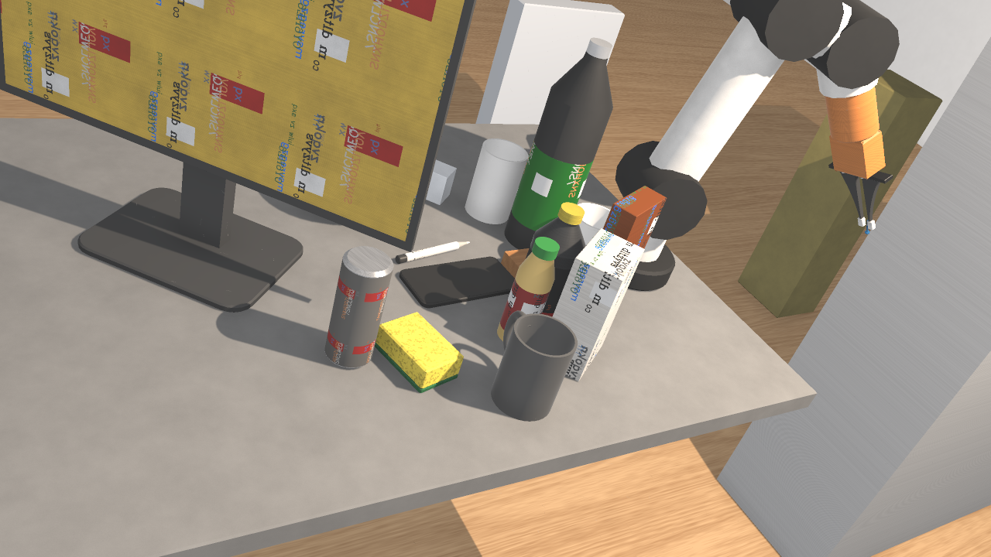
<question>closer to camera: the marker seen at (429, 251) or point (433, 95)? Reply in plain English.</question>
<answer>Point (433, 95) is in front.</answer>
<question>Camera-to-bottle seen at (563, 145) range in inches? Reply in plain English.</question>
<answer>Around 43.8 in.</answer>
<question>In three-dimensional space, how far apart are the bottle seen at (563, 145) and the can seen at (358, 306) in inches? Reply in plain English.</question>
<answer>They're about 15.7 in apart.</answer>
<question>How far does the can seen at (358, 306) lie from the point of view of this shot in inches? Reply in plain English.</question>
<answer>I'd say 34.0 in.</answer>
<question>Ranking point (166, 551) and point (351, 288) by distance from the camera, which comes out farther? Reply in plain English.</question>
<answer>I think point (351, 288).</answer>
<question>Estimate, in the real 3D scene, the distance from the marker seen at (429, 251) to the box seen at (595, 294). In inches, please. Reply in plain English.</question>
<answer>I'd say 11.1 in.</answer>
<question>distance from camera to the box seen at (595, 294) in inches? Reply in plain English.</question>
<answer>It's roughly 37.1 in from the lens.</answer>
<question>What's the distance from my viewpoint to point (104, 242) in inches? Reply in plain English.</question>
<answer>It's about 38.0 in away.</answer>
